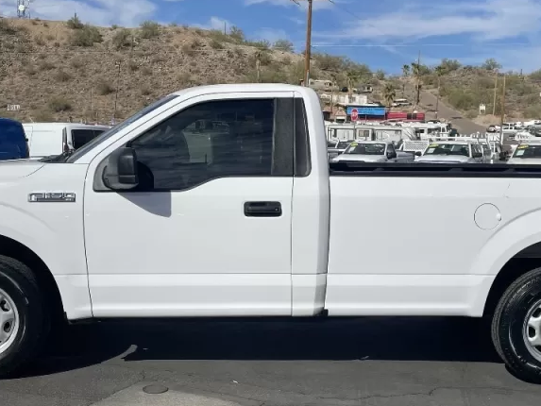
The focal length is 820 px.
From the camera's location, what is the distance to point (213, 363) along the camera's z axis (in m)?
6.23

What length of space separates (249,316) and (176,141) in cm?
133

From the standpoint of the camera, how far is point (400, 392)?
5649mm

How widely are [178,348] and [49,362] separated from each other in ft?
3.34

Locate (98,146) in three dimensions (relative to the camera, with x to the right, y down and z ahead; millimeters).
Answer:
(-1188, -387, 5716)

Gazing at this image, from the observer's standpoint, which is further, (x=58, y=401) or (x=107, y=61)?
(x=107, y=61)

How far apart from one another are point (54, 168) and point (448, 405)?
3.13 meters

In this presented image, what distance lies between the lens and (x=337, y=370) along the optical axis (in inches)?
241

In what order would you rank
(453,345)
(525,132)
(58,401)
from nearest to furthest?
(58,401), (453,345), (525,132)

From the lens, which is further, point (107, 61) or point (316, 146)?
point (107, 61)

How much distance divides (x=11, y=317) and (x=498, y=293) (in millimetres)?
3535

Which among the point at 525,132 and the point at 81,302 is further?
the point at 525,132

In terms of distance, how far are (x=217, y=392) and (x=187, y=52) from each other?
62731mm

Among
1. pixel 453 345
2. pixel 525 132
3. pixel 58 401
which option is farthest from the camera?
pixel 525 132

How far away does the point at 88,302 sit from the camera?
18.7 feet

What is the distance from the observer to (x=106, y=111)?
2150 inches

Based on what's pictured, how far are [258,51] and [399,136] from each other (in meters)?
28.9

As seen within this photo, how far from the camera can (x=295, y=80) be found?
70.4 meters

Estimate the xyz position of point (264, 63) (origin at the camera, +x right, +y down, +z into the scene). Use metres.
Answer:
(-0.46, -11.83, 70.01)

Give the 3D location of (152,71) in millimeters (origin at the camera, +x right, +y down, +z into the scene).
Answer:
(-8820, -9850, 61924)

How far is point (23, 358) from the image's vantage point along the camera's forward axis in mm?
5717

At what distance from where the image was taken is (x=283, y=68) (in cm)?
7264

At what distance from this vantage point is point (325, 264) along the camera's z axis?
5655 mm
